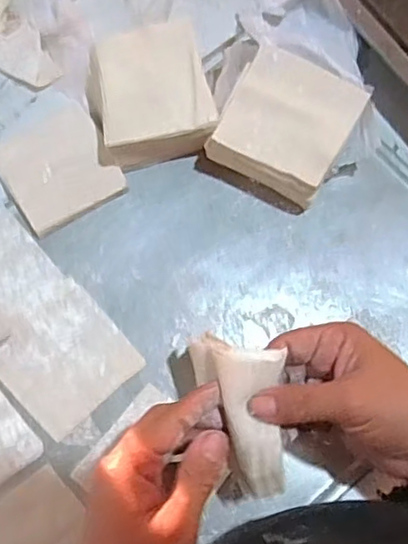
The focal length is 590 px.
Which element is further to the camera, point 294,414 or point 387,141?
point 387,141

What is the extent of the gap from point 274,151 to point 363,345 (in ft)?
0.53

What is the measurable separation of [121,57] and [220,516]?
1.127ft

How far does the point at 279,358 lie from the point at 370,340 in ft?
0.18

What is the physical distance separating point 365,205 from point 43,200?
25.5 cm

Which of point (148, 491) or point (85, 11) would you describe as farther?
point (85, 11)

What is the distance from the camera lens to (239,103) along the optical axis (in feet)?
1.43

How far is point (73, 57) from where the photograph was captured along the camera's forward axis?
0.50 metres

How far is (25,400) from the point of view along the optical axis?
0.43 m

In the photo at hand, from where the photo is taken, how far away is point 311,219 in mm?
472

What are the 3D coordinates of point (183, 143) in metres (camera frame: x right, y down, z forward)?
(-0.015, -0.097, 0.446)

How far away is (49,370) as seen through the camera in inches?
17.19

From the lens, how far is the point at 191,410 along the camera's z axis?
330 millimetres

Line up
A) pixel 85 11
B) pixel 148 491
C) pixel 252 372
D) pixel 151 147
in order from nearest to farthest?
pixel 148 491
pixel 252 372
pixel 151 147
pixel 85 11

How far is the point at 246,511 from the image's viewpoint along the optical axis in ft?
1.34

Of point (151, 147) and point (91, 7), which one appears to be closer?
point (151, 147)

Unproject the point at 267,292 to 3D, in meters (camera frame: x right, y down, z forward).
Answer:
(0.049, 0.016, 0.457)

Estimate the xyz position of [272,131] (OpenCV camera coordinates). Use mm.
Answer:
(50, -103, 432)

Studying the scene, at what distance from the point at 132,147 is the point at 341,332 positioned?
21.2 centimetres

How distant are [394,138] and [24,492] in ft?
1.30

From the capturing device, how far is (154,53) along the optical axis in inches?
17.74

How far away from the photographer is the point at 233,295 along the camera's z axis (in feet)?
1.50

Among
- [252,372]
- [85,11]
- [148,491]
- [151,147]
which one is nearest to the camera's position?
[148,491]
